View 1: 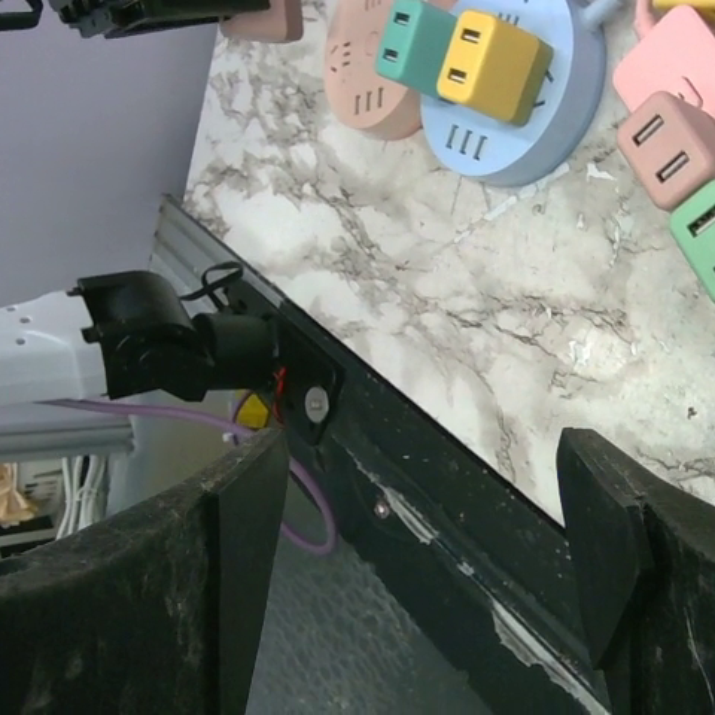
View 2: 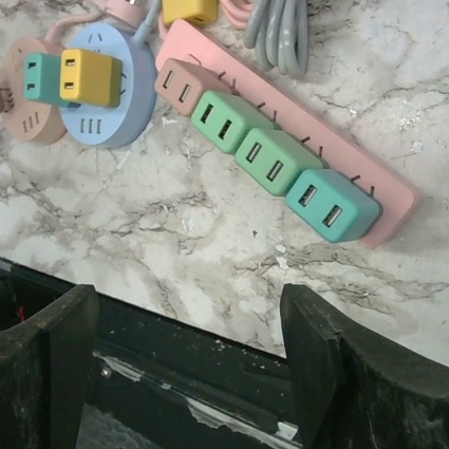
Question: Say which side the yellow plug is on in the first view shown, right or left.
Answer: right

